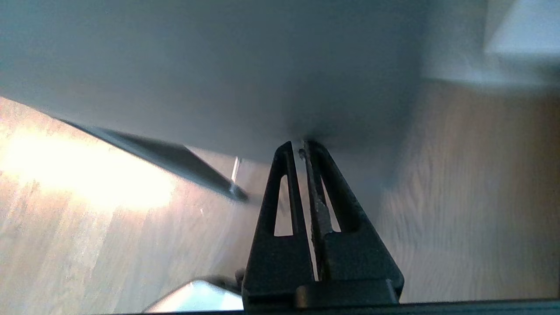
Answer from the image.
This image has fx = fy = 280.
Input: Along the viewing direction, how far away is the surface at (381, 208)? A rough figure will do.
Output: Roughly 644 mm
Input: Distance, the surface at (381, 208) to the surface at (491, 72)? A rough figure will do.
Output: Roughly 419 mm
Input: Hey, which is nearer the camera, the surface at (13, 112) or the surface at (241, 208)?
Output: The surface at (241, 208)
